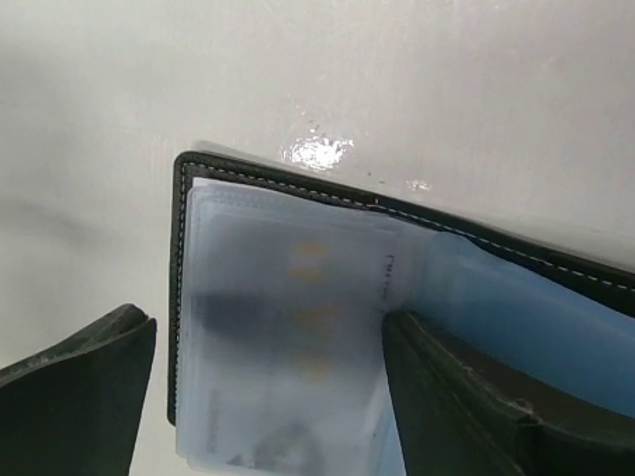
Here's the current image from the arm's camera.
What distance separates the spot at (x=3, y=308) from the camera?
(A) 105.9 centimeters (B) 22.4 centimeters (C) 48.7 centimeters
B
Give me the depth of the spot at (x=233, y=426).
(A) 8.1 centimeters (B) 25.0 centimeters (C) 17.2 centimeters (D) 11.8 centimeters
C
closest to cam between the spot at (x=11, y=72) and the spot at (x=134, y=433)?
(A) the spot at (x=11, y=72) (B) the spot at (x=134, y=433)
B
